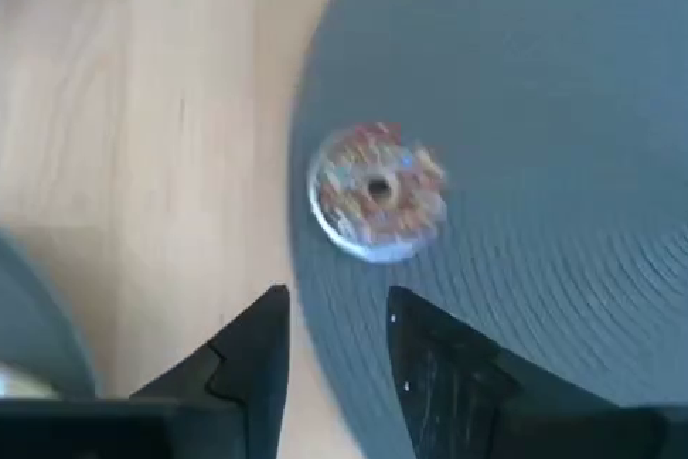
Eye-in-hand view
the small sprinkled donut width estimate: 50 mm.
